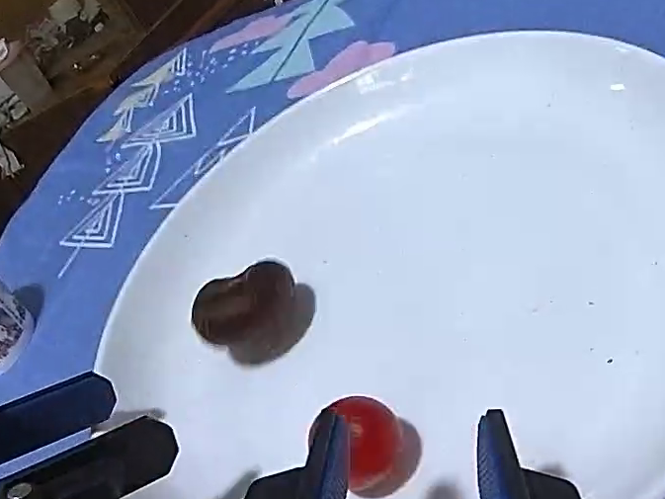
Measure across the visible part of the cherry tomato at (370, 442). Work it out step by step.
Real size ≈ 2.5 cm
Opposite edges: (360, 397), (380, 481)
Apparent size = sqrt((380 - 360)^2 + (481 - 397)^2) = 86 px
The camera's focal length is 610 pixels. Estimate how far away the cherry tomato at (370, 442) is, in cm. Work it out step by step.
Distance from the camera = focal length * real size / apparent size = 610 * 2.5 / 86 = 17.7 cm
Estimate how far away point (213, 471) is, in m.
0.198
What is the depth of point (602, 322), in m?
0.182
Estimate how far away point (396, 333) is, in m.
0.215
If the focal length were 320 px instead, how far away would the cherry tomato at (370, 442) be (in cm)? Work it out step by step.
Distance from the camera = focal length * real size / apparent size = 320 * 2.5 / 86 = 9.3 cm
